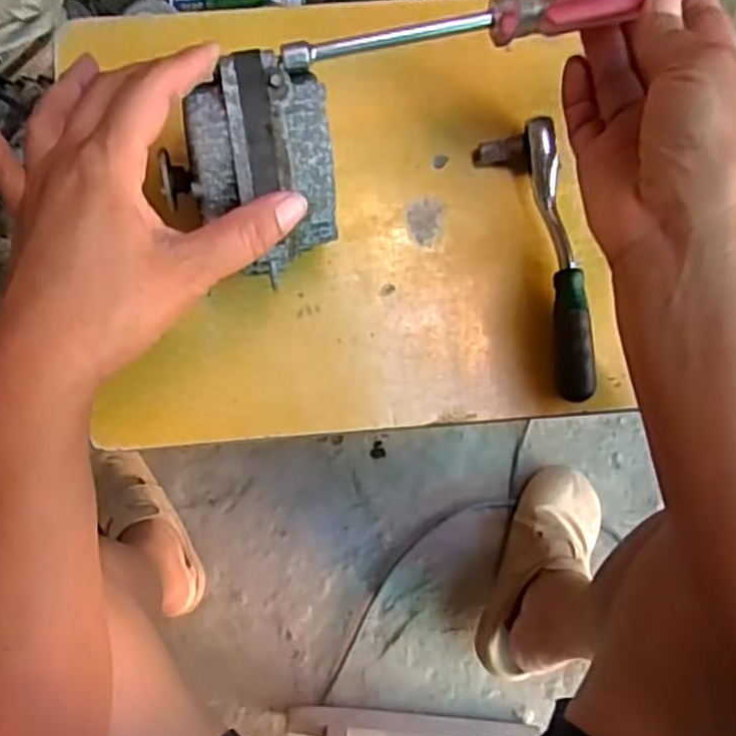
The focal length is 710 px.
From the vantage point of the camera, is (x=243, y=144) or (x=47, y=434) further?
(x=243, y=144)

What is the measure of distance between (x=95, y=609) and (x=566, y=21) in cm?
33.1

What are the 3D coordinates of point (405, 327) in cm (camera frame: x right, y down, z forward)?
(2.0, -2.1, 40.3)

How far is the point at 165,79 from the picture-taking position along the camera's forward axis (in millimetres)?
300

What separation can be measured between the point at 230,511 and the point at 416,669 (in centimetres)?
28.4

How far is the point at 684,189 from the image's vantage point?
0.947 feet

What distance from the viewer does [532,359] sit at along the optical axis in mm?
413

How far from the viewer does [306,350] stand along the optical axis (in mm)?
395

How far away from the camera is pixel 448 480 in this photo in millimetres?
835

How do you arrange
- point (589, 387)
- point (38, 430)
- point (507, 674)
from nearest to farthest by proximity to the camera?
point (38, 430) < point (589, 387) < point (507, 674)

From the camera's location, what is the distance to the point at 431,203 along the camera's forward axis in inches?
16.22

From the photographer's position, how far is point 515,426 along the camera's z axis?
0.86 meters

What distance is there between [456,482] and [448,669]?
219 mm

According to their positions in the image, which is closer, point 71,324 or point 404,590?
point 71,324

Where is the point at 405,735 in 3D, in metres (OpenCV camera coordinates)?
(0.042, 0.415, 0.760)

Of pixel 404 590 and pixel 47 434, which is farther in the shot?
pixel 404 590

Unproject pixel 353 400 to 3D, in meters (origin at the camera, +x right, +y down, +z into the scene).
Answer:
(-0.008, 0.019, 0.394)

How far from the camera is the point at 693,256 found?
0.945 feet

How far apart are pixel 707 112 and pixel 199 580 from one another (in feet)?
2.16

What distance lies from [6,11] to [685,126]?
2.040 ft

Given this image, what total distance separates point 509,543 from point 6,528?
65.5 cm

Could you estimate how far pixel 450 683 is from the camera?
797mm

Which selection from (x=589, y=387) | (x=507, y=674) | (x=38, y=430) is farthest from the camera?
(x=507, y=674)
